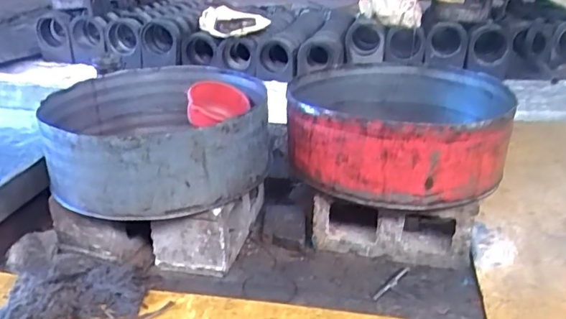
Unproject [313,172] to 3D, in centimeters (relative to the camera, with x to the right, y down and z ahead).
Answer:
(7.1, 3.1, 117.1)

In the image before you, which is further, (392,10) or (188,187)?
(392,10)

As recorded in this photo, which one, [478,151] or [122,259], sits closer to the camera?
[478,151]

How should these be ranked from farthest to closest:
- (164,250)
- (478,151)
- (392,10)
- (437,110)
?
1. (392,10)
2. (437,110)
3. (164,250)
4. (478,151)

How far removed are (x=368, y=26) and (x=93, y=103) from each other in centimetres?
181.0

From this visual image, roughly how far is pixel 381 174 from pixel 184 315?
515 mm

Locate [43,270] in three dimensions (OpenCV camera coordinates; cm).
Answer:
(-57.8, 26.8, 120.8)

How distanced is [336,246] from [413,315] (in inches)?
10.26

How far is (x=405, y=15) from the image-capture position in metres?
2.65

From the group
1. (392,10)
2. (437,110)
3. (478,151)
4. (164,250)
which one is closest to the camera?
(478,151)

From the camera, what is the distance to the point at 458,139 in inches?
40.35

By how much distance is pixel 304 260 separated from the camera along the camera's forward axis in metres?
1.22

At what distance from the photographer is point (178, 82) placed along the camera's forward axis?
148.7cm

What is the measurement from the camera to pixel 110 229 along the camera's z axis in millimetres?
1194

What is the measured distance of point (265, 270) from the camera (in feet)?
3.92

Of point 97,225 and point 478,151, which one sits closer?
point 478,151

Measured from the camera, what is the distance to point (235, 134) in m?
1.10

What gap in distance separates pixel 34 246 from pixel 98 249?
175 mm

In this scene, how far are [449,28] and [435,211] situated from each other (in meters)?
1.77

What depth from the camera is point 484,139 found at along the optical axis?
41.26 inches

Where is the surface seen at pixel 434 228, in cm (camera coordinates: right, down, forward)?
(39.7, 18.1, 130.8)

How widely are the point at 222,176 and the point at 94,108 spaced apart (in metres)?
0.57

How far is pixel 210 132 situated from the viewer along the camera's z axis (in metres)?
1.05
